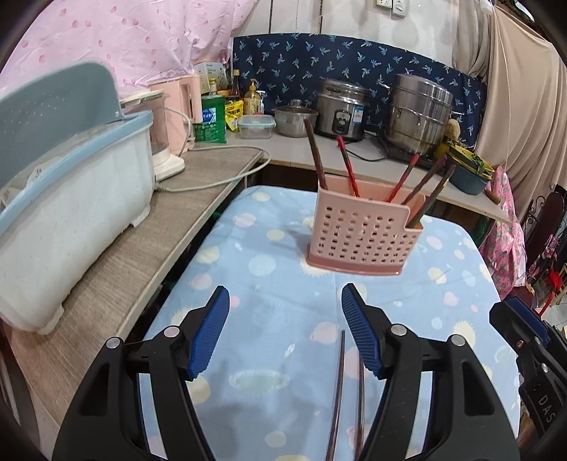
[request] Work out how far the surface at (366, 178) is from the pink holder at (361, 234). [m] Just the number.
[reply] 0.364
[request] Give me the range from the camera to the cloth-covered desk at (269, 312). [m] Just the number.
[reply] 0.301
